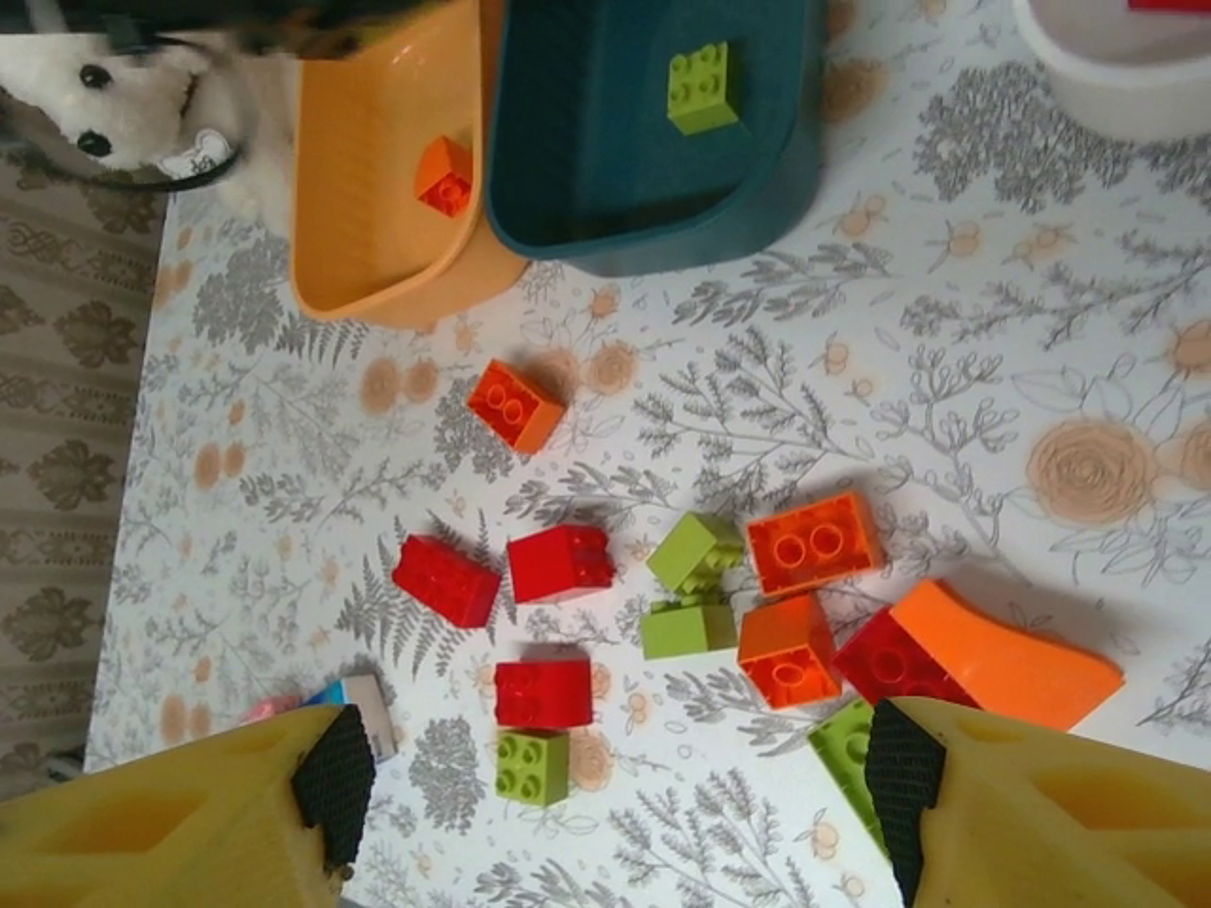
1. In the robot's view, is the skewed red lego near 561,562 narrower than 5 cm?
yes
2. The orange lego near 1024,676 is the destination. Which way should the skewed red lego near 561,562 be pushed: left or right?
right
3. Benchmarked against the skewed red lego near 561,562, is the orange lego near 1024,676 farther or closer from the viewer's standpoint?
closer
